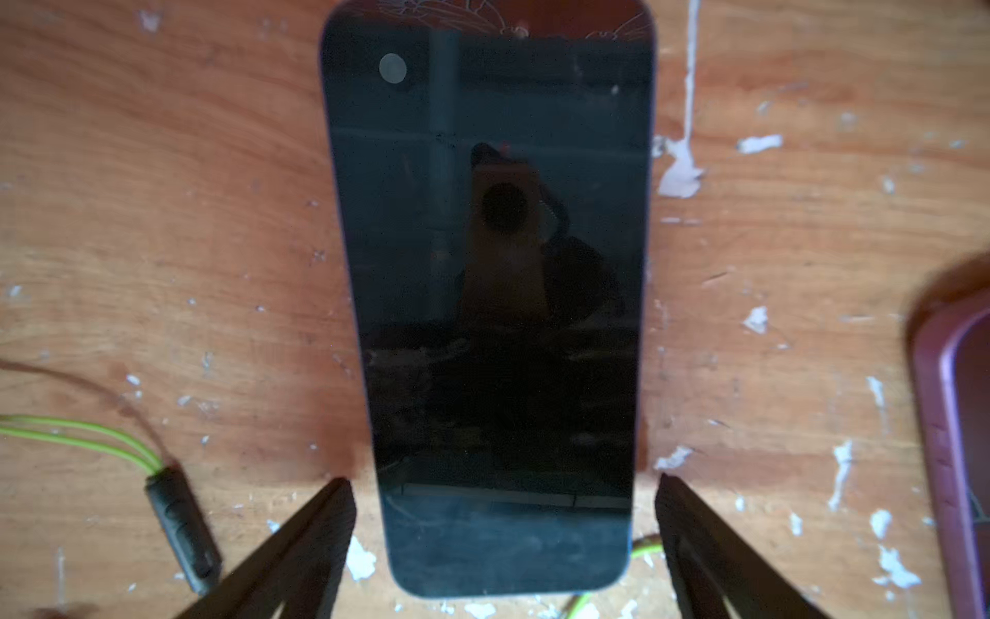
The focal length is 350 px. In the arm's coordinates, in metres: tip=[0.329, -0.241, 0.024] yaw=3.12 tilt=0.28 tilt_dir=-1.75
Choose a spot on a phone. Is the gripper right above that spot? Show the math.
Phone: at (465, 357)
Where the gripper would land: (501, 490)
Offset right in the image: about -0.009 m
Offset up in the image: about 0.036 m
Image right, in the arm's axes = (cos(yaw), sin(yaw)) = (cos(3.12), sin(3.12)) = (-1.000, 0.022)
Image up, in the arm's axes = (-sin(yaw), cos(yaw)) = (-0.022, -1.000)
Move = offset right * image right + offset up * image up = -0.009 * (-1.000, 0.022) + 0.036 * (-0.022, -1.000) = (0.008, -0.036) m
New position = tip + move = (0.329, -0.241) + (0.008, -0.036) = (0.337, -0.277) m
Distance to move = sqrt(0.008^2 + (-0.036)^2) = 0.037 m
Lined up (within 0.02 m)? 0.037 >= 0.02, so no
